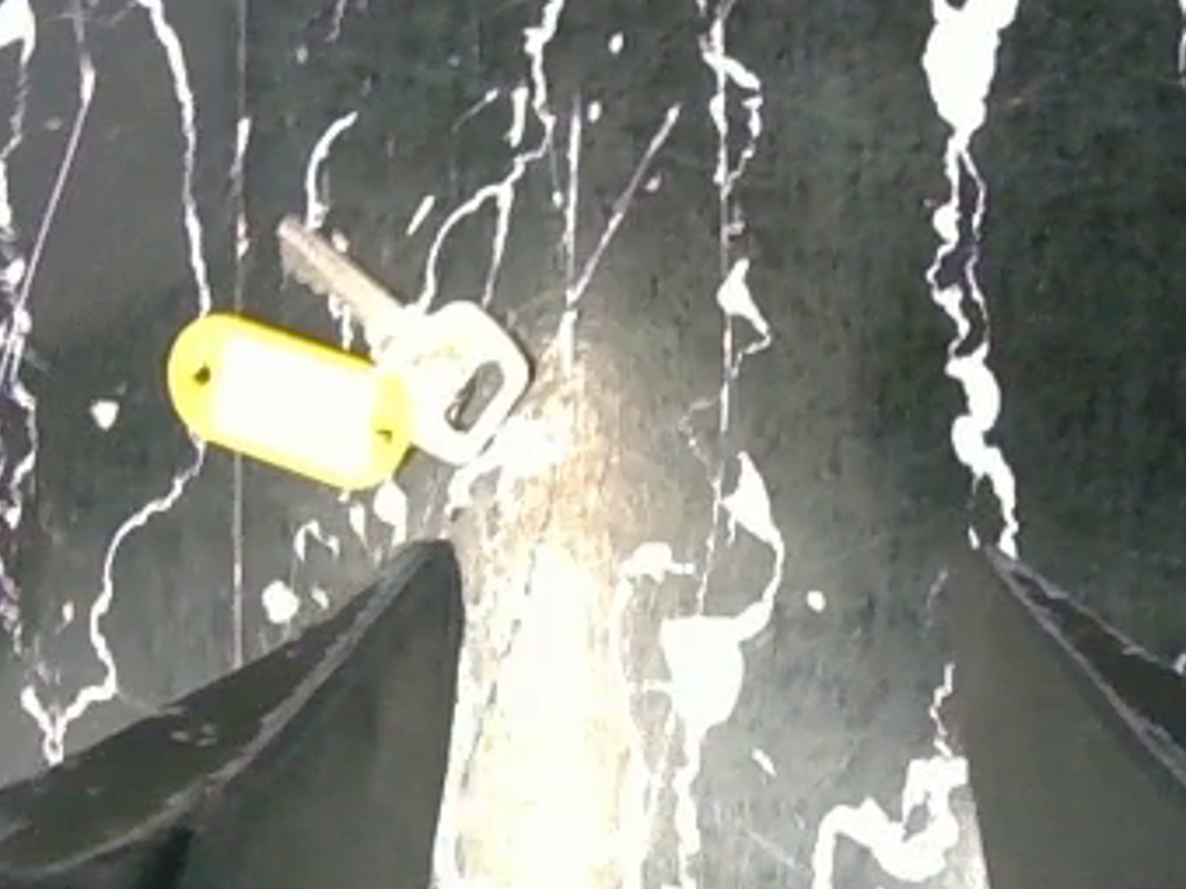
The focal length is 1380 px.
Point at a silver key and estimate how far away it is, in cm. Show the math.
Position in the image: (446, 348)
Edge pixels: (290, 218), (498, 426)
Span in the image = √((498 - 290)² + (426 - 218)²) = 294 px
Physical span ≈ 5.2 cm
Depth = focal length × physical span / span in the image = 1380 × 5.2 / 294 = 24.4 cm
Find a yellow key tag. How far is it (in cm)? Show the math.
Position in the image: (292, 400)
Edge pixels: (269, 460), (308, 344)
Span in the image = √((308 - 269)² + (460 - 344)²) = 122 px
Physical span ≈ 2.2 cm
Depth = focal length × physical span / span in the image = 1380 × 2.2 / 122 = 24.9 cm
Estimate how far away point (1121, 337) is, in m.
0.209
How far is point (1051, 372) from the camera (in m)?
0.212
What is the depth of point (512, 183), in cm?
23.0
